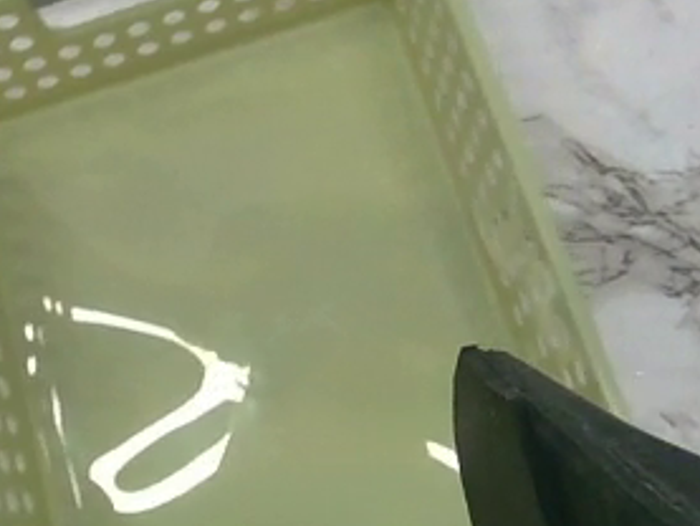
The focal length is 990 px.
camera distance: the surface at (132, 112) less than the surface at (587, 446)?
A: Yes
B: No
B

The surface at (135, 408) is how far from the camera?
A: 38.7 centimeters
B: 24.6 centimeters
A

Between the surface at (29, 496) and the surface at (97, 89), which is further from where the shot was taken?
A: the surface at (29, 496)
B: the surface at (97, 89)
B

